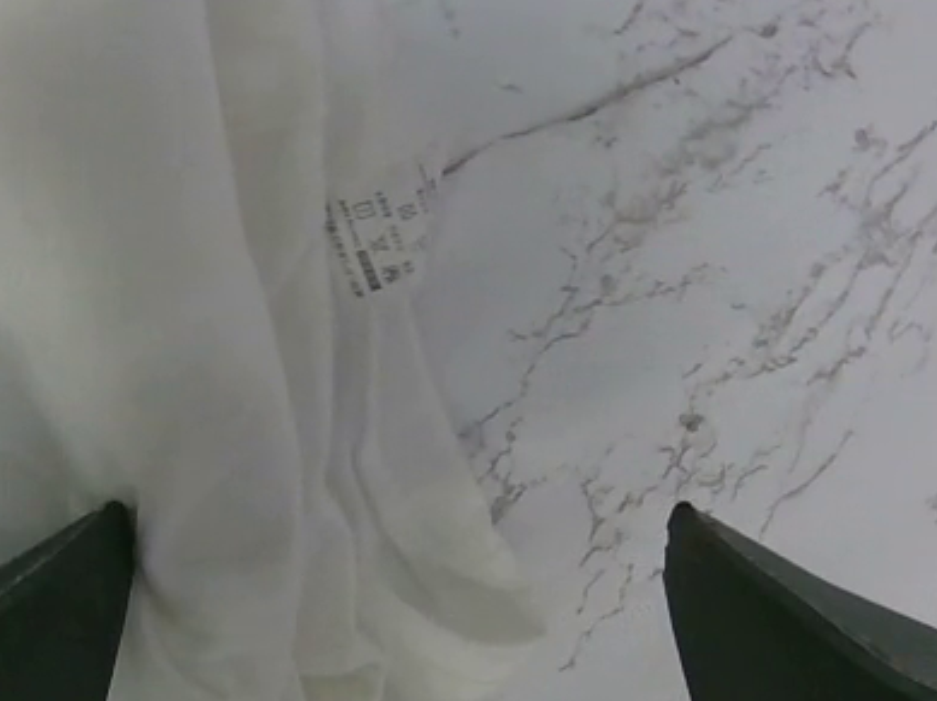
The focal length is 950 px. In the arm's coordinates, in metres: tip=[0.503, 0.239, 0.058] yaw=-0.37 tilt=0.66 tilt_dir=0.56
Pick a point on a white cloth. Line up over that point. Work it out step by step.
White cloth: pixel (13, 99)
Where the gripper would land: (320, 459)
Error right in the image ≈ -0.045 m
Error up in the image ≈ 0.065 m
Image right, in the arm's axes = (cos(yaw), sin(yaw)) = (cos(-0.37), sin(-0.37)) = (0.932, -0.362)
Image up, in the arm's axes = (-sin(yaw), cos(yaw)) = (0.362, 0.932)
Move = error right × image right + error up × image up = -0.045 × (0.932, -0.362) + 0.065 × (0.362, 0.932) = (-0.018, 0.077) m
New position = tip + move = (0.503, 0.239) + (-0.018, 0.077) = (0.485, 0.316) m
Length of the move = √((-0.018)² + 0.077²) = 0.079 m
Lined up to begin with (within 0.02 m)? 0.079 ≥ 0.02, so no
